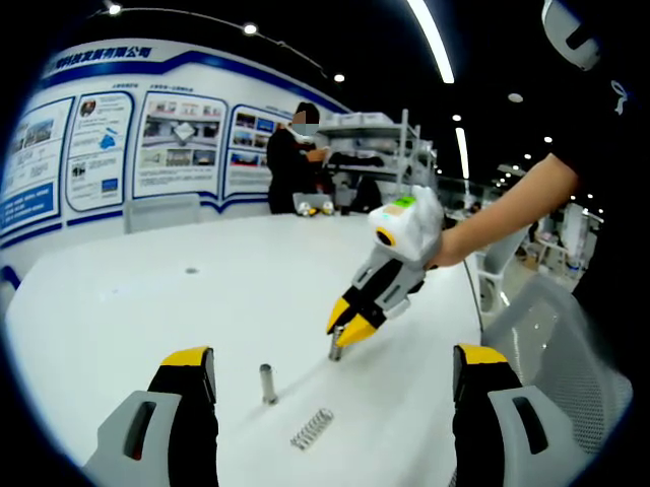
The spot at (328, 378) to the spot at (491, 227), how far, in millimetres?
287
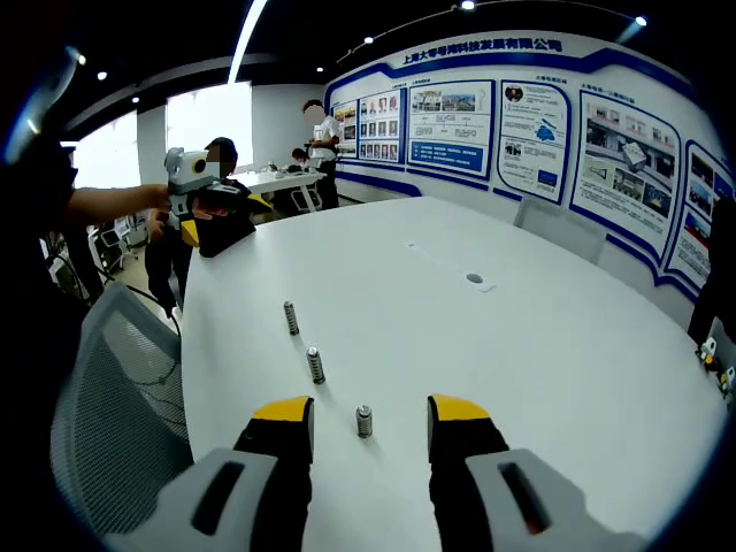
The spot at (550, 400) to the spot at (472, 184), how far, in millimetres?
2400
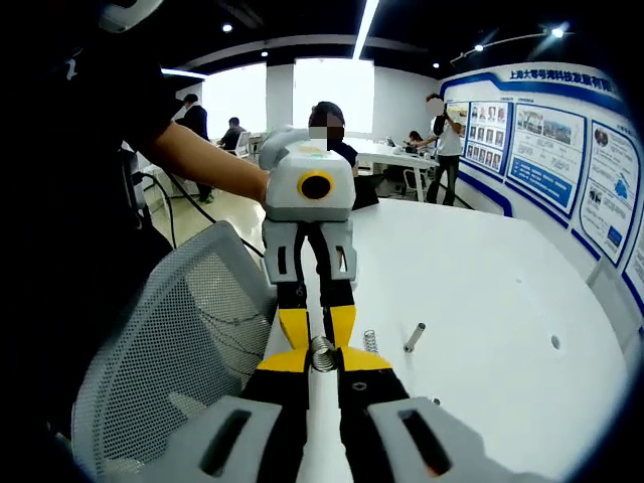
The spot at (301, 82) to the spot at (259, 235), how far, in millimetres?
3778
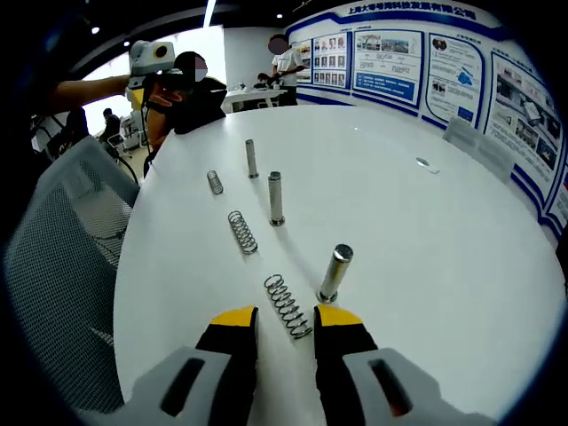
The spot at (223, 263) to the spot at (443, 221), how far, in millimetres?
286
